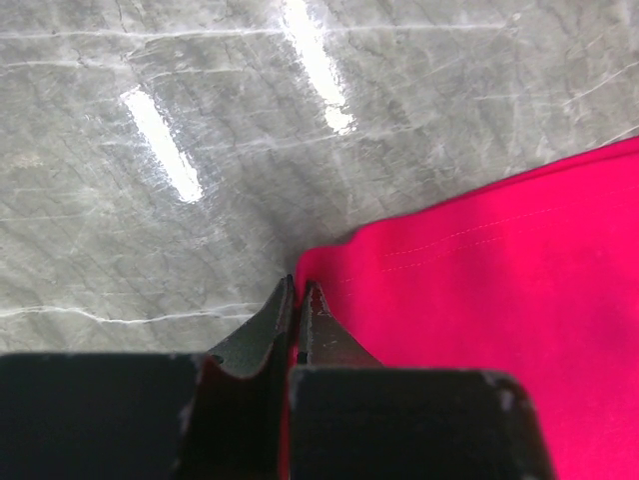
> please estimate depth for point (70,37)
0.127 metres
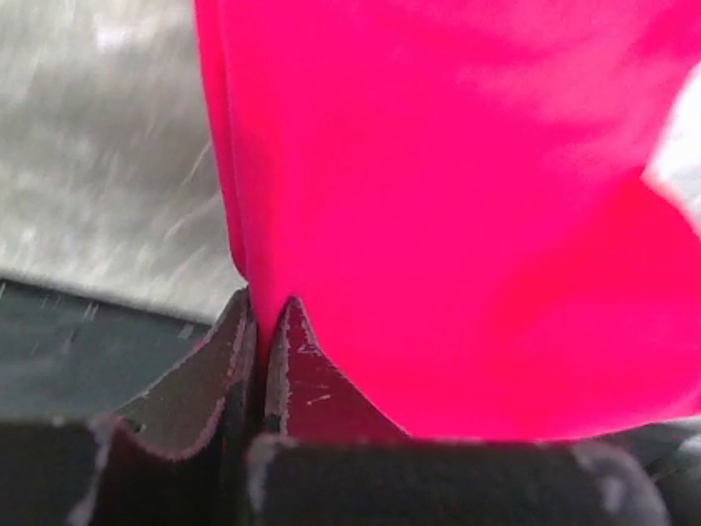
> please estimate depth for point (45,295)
0.237 metres
